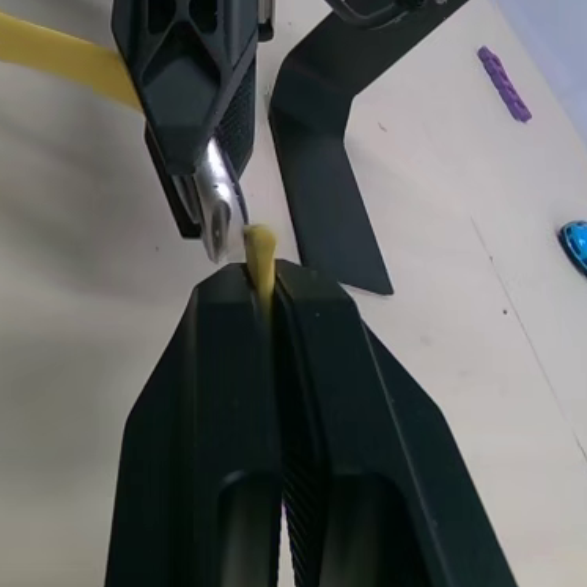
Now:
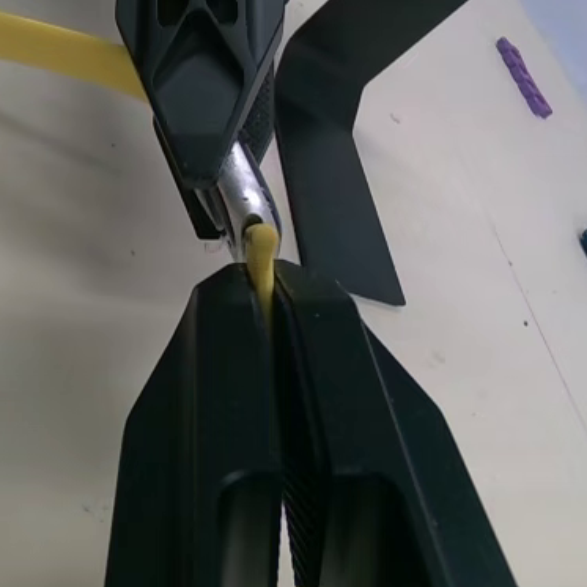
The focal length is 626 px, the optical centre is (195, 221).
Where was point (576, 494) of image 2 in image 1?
[554, 471]
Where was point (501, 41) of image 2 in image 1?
[482, 50]
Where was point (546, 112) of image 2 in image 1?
[526, 117]
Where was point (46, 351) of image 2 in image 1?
[63, 334]
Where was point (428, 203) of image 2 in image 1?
[411, 203]
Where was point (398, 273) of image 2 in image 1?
[387, 266]
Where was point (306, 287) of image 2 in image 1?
on the gripper
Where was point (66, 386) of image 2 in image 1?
[83, 365]
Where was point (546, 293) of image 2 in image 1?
[526, 286]
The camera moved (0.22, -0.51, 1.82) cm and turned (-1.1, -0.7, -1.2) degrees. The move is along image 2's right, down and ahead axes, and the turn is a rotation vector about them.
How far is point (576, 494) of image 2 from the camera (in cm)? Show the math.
In image 1: (554, 471)
Lens distortion: small
Without the rotation = (554, 471) rotated by (1.1, 0.7, 1.2) degrees = (556, 466)
Shift in y = 466 - 494 = -28 px
Pixels from centre = 466 - 221 = 245 px
Depth = (focal length * move down - pixels from centre * move ahead) / shift = (626 * (-0.51) - 245 * 1.82) / (-28) = (-319.26 - 445.9) / (-28) = -765.16 / (-28) = 27.3 cm
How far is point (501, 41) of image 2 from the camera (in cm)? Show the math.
In image 1: (482, 50)
Lens distortion: small
Without the rotation = (482, 50) rotated by (1.1, 0.7, 1.2) degrees = (497, 42)
Shift in x = 497 - 501 = -4 px, too small to triangulate
Depth ~ 59.6 cm
